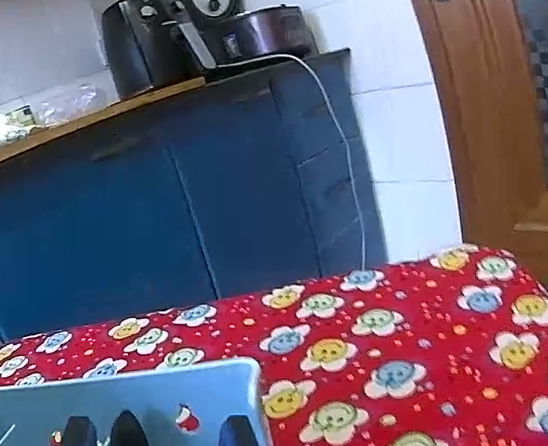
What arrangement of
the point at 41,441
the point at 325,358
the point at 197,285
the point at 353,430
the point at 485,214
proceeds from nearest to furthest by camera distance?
the point at 41,441 → the point at 353,430 → the point at 325,358 → the point at 197,285 → the point at 485,214

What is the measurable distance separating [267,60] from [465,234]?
2.520ft

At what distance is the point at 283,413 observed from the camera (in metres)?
0.29

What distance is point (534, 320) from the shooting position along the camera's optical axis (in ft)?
1.05

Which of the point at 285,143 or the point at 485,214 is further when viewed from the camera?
the point at 485,214

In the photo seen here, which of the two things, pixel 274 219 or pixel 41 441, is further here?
pixel 274 219

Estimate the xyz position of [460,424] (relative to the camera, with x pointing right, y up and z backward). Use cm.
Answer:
(10.9, -10.4, -24.6)

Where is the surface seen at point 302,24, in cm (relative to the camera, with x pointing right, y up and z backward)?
(11.1, 60.0, -142.2)

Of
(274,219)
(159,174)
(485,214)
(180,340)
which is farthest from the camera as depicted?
(485,214)

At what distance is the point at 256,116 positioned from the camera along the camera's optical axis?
3.883 ft

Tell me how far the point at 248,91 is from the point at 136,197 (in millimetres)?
420

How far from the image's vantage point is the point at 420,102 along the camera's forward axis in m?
1.42

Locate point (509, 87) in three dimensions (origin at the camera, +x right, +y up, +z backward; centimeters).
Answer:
(65.7, 38.3, -121.4)

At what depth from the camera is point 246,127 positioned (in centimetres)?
115.2

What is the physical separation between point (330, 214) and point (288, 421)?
116.2 centimetres

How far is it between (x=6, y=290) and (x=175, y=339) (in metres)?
0.44

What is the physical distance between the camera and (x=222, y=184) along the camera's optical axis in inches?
42.87

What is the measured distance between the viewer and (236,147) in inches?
44.38

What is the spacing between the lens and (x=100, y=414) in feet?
0.63

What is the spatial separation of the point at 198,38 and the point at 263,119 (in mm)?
262

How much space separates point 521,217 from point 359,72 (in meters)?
0.65

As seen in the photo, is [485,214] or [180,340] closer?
[180,340]

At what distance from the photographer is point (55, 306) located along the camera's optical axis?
77.1 centimetres
